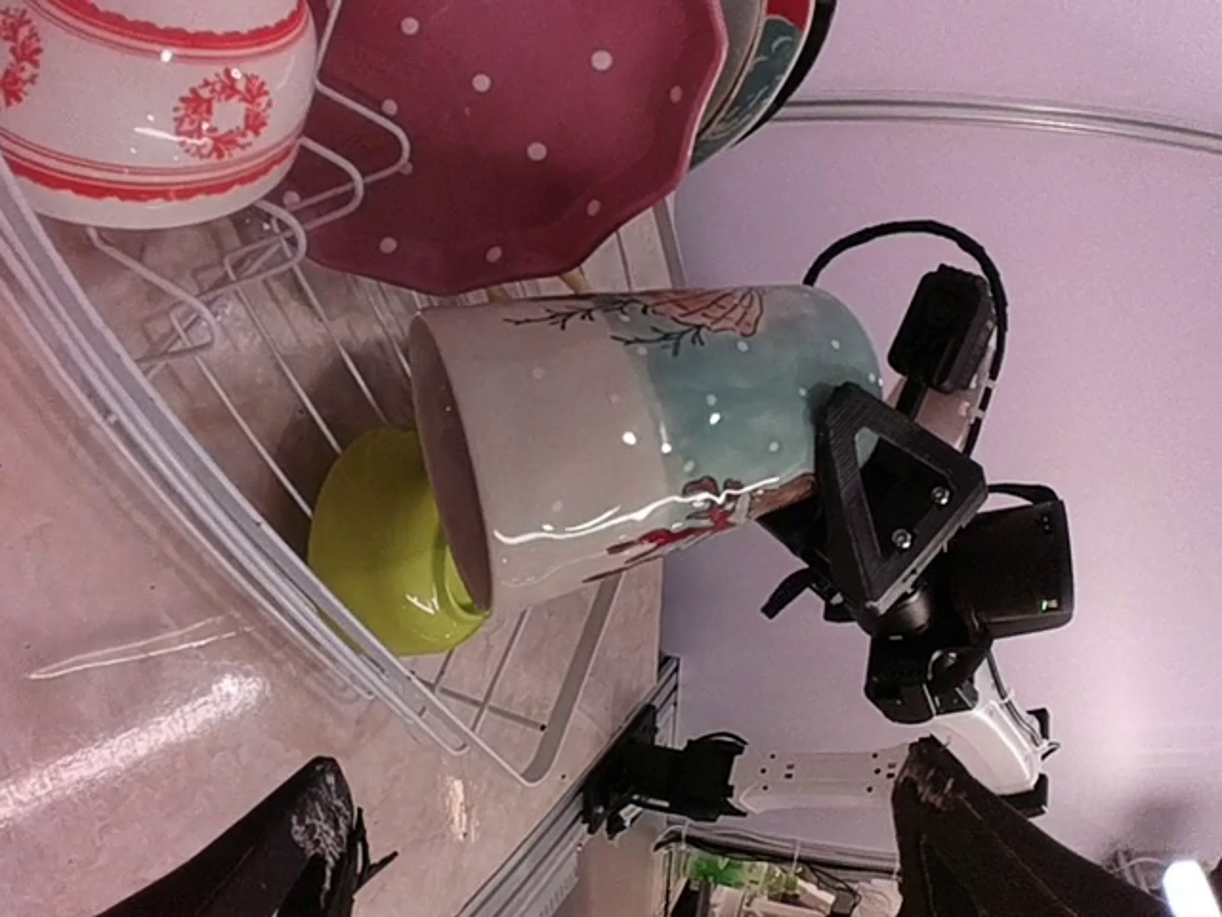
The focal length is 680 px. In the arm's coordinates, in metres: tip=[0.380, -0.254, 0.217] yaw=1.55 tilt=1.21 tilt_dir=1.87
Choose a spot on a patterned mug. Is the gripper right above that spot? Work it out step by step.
Patterned mug: pixel (604, 430)
Spot straight below the gripper: (53, 586)
Error right in the picture ≈ 0.073 m
Error up in the picture ≈ 0.047 m
Picture right, in the arm's axes = (cos(yaw), sin(yaw)) = (cos(1.55), sin(1.55)) = (0.021, 1.000)
Picture up, in the arm's axes = (-sin(yaw), cos(yaw)) = (-1.000, 0.021)
Move = error right × picture right + error up × picture up = 0.073 × (0.021, 1.000) + 0.047 × (-1.000, 0.021) = (-0.045, 0.074) m
New position = tip + move = (0.380, -0.254) + (-0.045, 0.074) = (0.335, -0.180) m
Distance to move = √((-0.045)² + 0.074²) = 0.087 m
Lined up (within 0.02 m)? 0.087 ≥ 0.02, so no
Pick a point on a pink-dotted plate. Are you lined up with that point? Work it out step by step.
Pink-dotted plate: pixel (548, 113)
Spot straight below the gripper: (53, 586)
Error right in the picture ≈ 0.117 m
Error up in the picture ≈ 0.147 m
Picture right, in the arm's axes = (cos(yaw), sin(yaw)) = (cos(1.55), sin(1.55)) = (0.021, 1.000)
Picture up, in the arm's axes = (-sin(yaw), cos(yaw)) = (-1.000, 0.021)
Move = error right × picture right + error up × picture up = 0.117 × (0.021, 1.000) + 0.147 × (-1.000, 0.021) = (-0.145, 0.120) m
New position = tip + move = (0.380, -0.254) + (-0.145, 0.120) = (0.235, -0.134) m
Distance to move = √((-0.145)² + 0.120²) = 0.188 m
Lined up (within 0.02 m)? 0.188 ≥ 0.02, so no
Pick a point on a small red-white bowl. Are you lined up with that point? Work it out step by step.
Small red-white bowl: pixel (155, 113)
Spot straight below the gripper: (53, 586)
Error right in the picture ≈ -0.009 m, ignoring height (the point only appears right of the landing spot because of the viewpoint)
Error up in the picture ≈ 0.120 m
Picture right, in the arm's axes = (cos(yaw), sin(yaw)) = (cos(1.55), sin(1.55)) = (0.021, 1.000)
Picture up, in the arm's axes = (-sin(yaw), cos(yaw)) = (-1.000, 0.021)
Move = error right × picture right + error up × picture up = -0.009 × (0.021, 1.000) + 0.120 × (-1.000, 0.021) = (-0.120, -0.006) m
New position = tip + move = (0.380, -0.254) + (-0.120, -0.006) = (0.260, -0.260) m
Distance to move = √((-0.120)² + (-0.006)²) = 0.120 m
Lined up (within 0.02 m)? 0.120 ≥ 0.02, so no
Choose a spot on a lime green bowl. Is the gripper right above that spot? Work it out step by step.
Lime green bowl: pixel (379, 553)
Spot straight below the gripper: (53, 586)
Error right in the picture ≈ 0.116 m
Error up in the picture ≈ -0.010 m, ignoring height (the point only appears above the landing spot because of the viewpoint)
Picture right, in the arm's axes = (cos(yaw), sin(yaw)) = (cos(1.55), sin(1.55)) = (0.021, 1.000)
Picture up, in the arm's axes = (-sin(yaw), cos(yaw)) = (-1.000, 0.021)
Move = error right × picture right + error up × picture up = 0.116 × (0.021, 1.000) + (-0.010) × (-1.000, 0.021) = (0.012, 0.116) m
New position = tip + move = (0.380, -0.254) + (0.012, 0.116) = (0.392, -0.138) m
Distance to move = √(0.012² + 0.116²) = 0.117 m
Lined up (within 0.02 m)? 0.117 ≥ 0.02, so no
